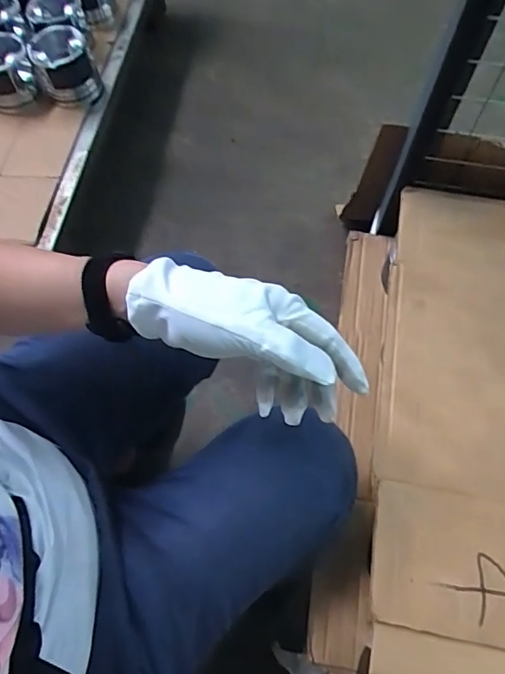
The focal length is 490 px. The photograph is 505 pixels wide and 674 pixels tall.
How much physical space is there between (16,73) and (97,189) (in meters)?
0.42

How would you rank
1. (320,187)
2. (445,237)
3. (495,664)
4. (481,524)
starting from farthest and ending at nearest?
(320,187)
(445,237)
(481,524)
(495,664)

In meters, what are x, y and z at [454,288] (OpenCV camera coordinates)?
(0.238, -0.057, 0.579)

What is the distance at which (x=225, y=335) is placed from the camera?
307 mm

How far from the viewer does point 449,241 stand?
1.981 ft

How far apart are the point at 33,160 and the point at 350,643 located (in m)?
0.90

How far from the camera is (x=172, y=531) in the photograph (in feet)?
1.43

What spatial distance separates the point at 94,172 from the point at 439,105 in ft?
3.25

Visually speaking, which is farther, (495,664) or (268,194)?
(268,194)

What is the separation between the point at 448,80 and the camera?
1.733 feet

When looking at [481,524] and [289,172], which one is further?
[289,172]

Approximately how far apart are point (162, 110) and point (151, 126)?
0.05m

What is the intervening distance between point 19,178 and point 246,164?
521 mm

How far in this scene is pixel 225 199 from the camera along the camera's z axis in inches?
46.63

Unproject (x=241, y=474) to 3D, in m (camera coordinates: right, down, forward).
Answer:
(-0.010, 0.127, 0.455)

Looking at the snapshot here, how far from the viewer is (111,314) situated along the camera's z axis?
35.3 centimetres

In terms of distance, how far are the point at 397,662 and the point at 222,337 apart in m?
0.33

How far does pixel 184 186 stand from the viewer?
121.4cm

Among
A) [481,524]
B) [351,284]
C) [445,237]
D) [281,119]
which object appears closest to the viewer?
[481,524]

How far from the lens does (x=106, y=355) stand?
48.6 centimetres

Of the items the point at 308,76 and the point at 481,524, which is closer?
the point at 481,524

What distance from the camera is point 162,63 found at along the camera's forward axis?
1163mm

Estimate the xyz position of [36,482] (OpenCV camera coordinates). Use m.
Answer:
(-0.181, 0.122, 0.411)
